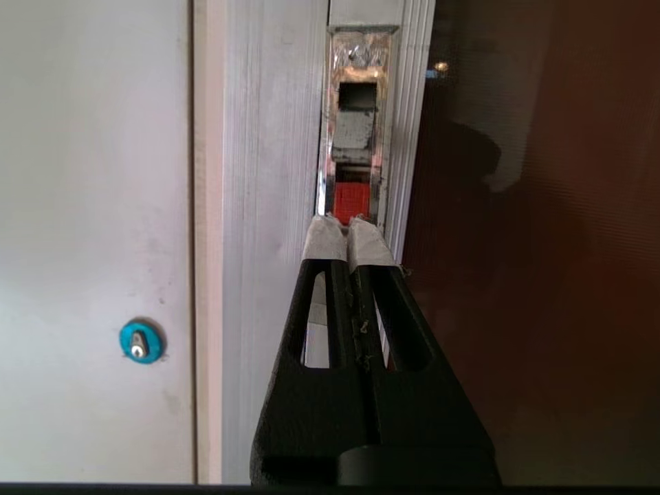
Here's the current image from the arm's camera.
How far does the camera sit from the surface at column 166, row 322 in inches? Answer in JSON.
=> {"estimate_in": 16.0}
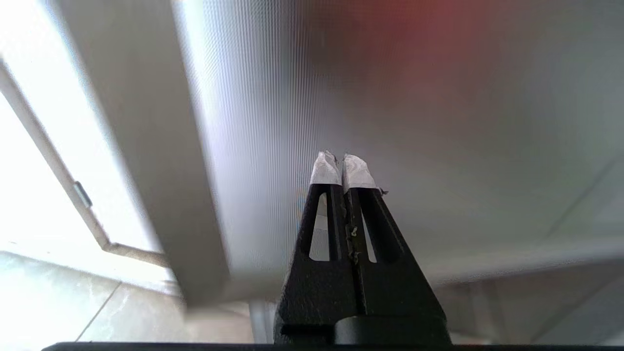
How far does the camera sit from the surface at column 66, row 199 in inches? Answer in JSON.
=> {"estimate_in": 36.6}
